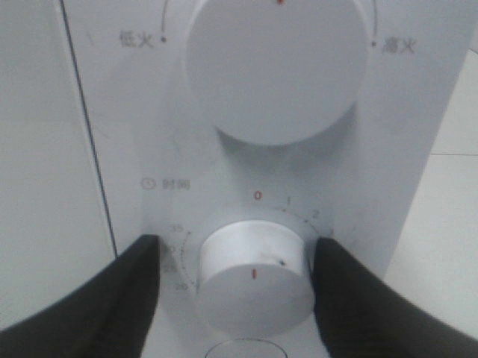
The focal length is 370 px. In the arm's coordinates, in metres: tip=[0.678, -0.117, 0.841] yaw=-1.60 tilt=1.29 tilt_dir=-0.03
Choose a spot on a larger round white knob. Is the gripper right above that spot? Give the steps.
Larger round white knob: pixel (276, 67)
Spot straight below the gripper: (240, 262)
Offset right in the image ≈ 0.004 m
Offset up in the image ≈ -0.007 m (measured in the arm's xy plane; from this camera angle, the point appears above the landing spot)
Image right, in the arm's axes = (cos(yaw), sin(yaw)) = (cos(-1.60), sin(-1.60)) = (-0.029, -1.000)
Image up, in the arm's axes = (-sin(yaw), cos(yaw)) = (1.000, -0.029)
Move = offset right · image right + offset up · image up = 0.004 · (-0.029, -1.000) + (-0.007) · (1.000, -0.029) = (-0.007, -0.004) m
New position = tip + move = (0.678, -0.117) + (-0.007, -0.004) = (0.671, -0.121) m
Distance to move = √((-0.007)² + (-0.004)²) = 0.008 m
Lined up (within 0.02 m)? 0.008 < 0.02, so yes
